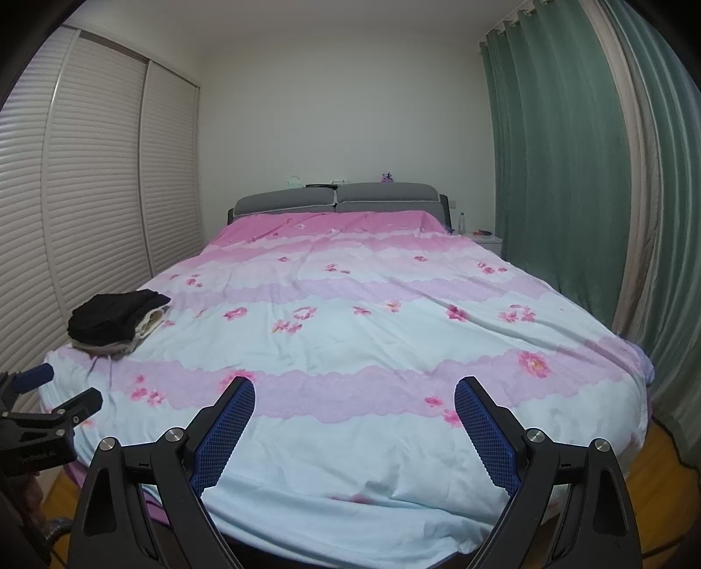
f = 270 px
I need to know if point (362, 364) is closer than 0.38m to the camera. no
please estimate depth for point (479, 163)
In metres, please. 2.16m
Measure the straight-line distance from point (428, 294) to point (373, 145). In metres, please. 2.01m
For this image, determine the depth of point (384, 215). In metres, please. 1.77m
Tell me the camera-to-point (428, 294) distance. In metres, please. 0.73m
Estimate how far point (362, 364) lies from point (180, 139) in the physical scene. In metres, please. 2.58m
